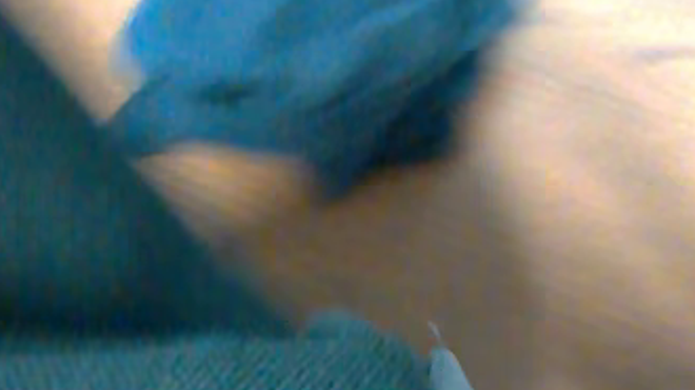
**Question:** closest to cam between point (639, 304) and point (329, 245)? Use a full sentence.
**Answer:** In this photo, of point (639, 304) and point (329, 245), the one closer to the camera is point (639, 304).

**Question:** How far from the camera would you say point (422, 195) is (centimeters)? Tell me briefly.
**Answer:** In camera coordinates, point (422, 195) has a depth of 45.5 cm.

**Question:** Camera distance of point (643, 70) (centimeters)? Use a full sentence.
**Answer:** Seen from the camera, point (643, 70) lies at a depth of 48.7 cm.

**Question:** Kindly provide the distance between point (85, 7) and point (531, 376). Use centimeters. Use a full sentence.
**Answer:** A string stretched from point (85, 7) to point (531, 376) would measure 51.5 cm.

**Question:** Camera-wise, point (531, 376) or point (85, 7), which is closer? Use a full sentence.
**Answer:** Between point (85, 7) and point (531, 376), the nearer to the camera turns out to be point (531, 376).

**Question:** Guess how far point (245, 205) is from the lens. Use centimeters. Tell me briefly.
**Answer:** Point (245, 205) appears at a camera distance of 47.6 cm.

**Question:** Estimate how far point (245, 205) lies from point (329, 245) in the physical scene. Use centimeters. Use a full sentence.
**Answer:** Measured in 3D, the distance from point (329, 245) to point (245, 205) is 7.1 cm.

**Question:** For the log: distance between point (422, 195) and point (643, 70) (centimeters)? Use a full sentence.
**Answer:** The real-world distance between point (422, 195) and point (643, 70) is approximately 19.6 cm.

